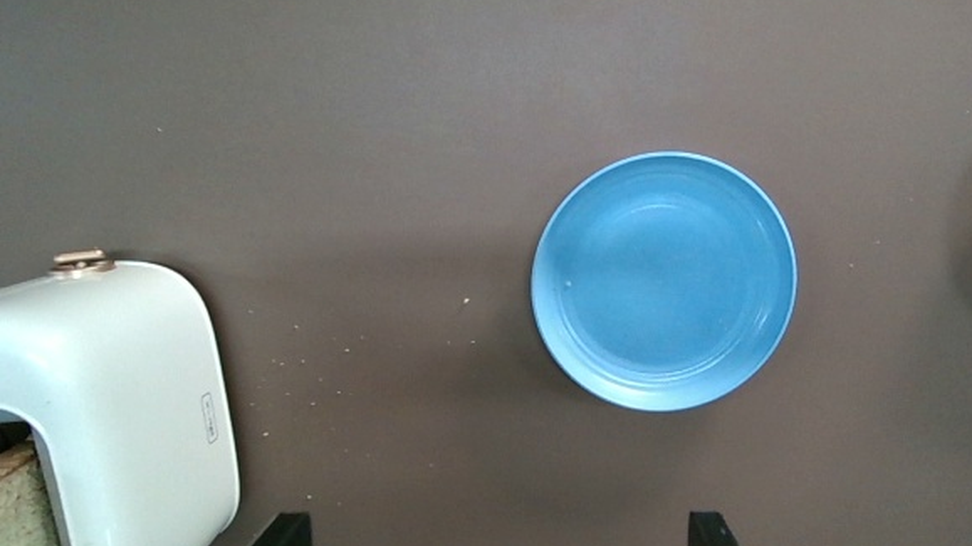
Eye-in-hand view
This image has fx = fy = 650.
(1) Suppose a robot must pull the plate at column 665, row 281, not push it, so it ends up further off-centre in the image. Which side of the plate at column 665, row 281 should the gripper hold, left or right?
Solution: right
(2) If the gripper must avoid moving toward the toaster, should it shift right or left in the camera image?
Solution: right
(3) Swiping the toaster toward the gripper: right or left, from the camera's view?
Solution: right
